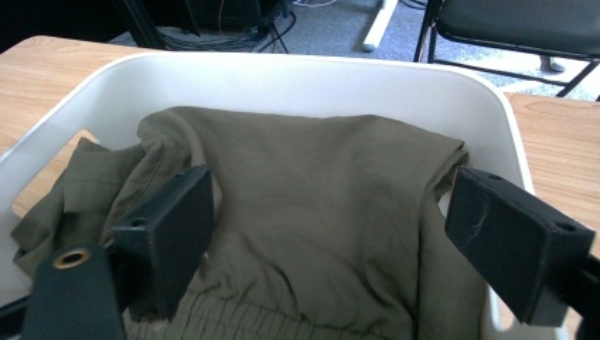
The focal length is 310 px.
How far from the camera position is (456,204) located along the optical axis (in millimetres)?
92

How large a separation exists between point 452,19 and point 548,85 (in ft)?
2.02

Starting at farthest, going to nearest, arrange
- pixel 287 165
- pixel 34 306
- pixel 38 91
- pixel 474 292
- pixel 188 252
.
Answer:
pixel 38 91 → pixel 287 165 → pixel 474 292 → pixel 188 252 → pixel 34 306

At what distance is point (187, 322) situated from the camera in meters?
0.17

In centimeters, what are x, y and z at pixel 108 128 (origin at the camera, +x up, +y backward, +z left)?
(3.1, -23.1, 14.5)

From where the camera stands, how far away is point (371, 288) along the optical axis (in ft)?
0.53

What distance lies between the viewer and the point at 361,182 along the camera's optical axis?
196 millimetres

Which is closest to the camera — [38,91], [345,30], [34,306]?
[34,306]

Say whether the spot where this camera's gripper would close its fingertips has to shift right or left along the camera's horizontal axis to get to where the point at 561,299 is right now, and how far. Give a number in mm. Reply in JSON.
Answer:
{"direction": "right", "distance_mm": 47}

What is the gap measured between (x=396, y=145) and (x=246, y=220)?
0.11 m

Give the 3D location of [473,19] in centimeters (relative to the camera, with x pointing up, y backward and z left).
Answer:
(33.9, -68.7, -39.1)

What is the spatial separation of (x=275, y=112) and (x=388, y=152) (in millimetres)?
97

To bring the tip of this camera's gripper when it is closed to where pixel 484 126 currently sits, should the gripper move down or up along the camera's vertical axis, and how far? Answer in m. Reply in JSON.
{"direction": "up", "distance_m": 0.032}

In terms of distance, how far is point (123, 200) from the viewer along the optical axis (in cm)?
19.5

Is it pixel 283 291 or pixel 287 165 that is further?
pixel 287 165

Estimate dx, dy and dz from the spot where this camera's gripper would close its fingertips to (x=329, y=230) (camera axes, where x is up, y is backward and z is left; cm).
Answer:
(-3.3, -8.8, -1.0)

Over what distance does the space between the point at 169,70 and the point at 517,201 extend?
0.25m

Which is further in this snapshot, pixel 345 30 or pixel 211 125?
pixel 345 30

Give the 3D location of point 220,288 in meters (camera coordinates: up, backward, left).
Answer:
(-0.067, -0.173, 0.045)

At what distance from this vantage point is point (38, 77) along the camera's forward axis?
422 millimetres

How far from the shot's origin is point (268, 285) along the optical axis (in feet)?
0.57

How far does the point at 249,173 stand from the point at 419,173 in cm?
11.9

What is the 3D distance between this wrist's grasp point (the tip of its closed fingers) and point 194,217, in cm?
5.1

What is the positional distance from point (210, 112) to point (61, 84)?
0.960 ft

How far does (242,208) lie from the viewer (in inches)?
8.84

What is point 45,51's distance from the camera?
18.47 inches

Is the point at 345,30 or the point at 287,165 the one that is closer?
the point at 287,165
